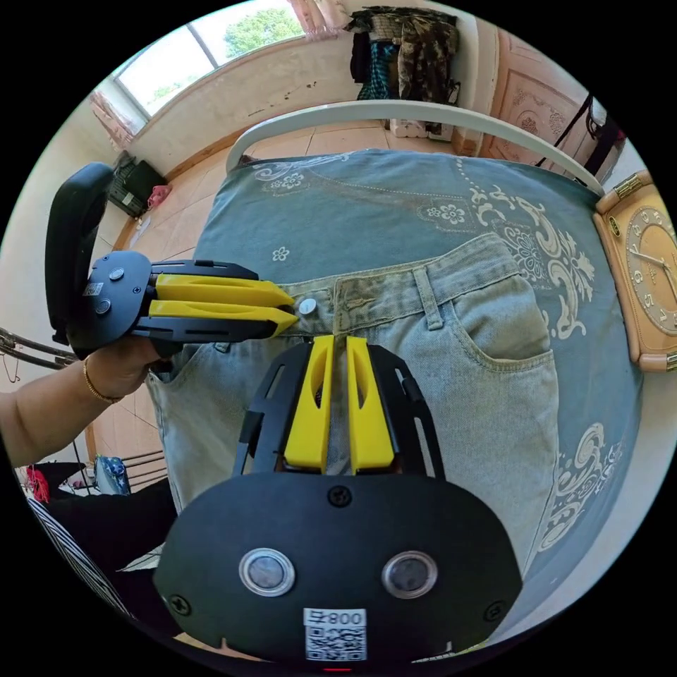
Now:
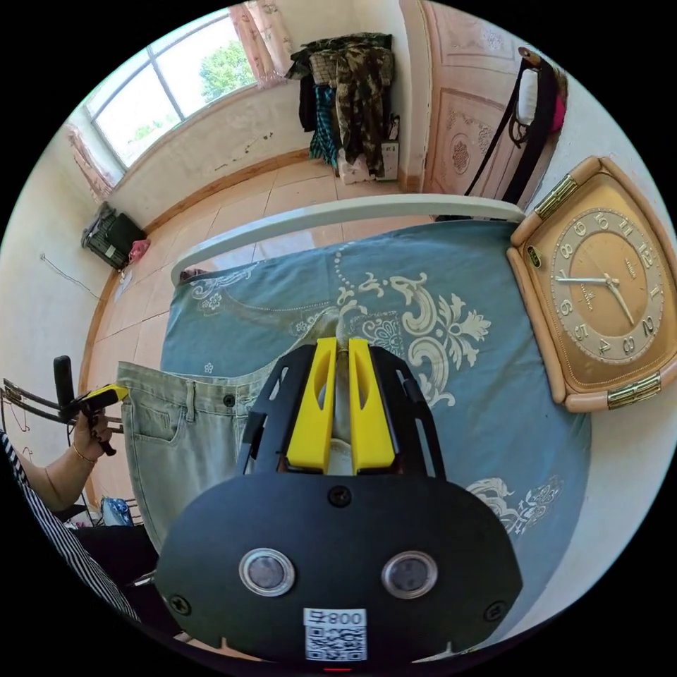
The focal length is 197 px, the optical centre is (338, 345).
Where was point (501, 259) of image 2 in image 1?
[589, 220]
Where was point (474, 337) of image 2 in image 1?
[588, 276]
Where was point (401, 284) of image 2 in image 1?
[527, 206]
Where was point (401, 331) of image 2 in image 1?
[538, 247]
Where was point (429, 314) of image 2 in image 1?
[555, 241]
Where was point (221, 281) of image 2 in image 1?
[300, 163]
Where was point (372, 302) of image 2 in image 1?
[507, 212]
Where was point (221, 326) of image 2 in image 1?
[304, 203]
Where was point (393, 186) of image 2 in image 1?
[447, 147]
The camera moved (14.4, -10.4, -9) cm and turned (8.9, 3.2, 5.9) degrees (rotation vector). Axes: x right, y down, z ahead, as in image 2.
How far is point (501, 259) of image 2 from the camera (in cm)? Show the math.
In image 1: (589, 220)
Lens distortion: too large to triangulate
Estimated depth ≈ 27.4 cm
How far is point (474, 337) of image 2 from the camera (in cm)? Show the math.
In image 1: (588, 276)
Lens distortion: too large to triangulate
Estimated depth ≈ 25.4 cm
